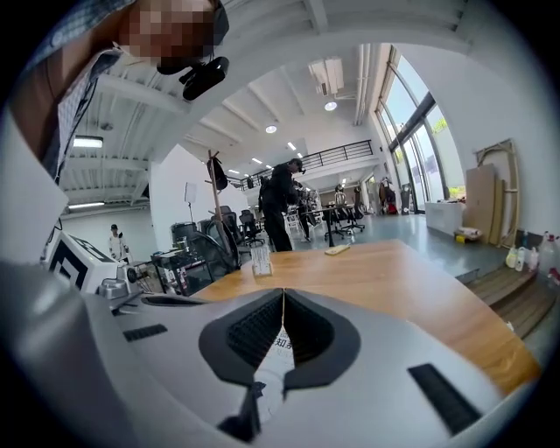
Query: How far is the spot at (367, 227) from where the picture was taken?
Result: ~3.17 m
Query: Next, the distance between the spot at (193, 190) and the spot at (185, 176).
Result: ~1.07 m
Query: Is the spot at (193, 190) in front of the small white card stand at pixel (260, 260), as seen from the camera?
Result: no
Query: How far does the spot at (381, 131) lie from the point of view of this shot?
Result: ~3.63 m
Query: What's the camera depth reading for the spot at (185, 176)?
Result: ~2.98 m
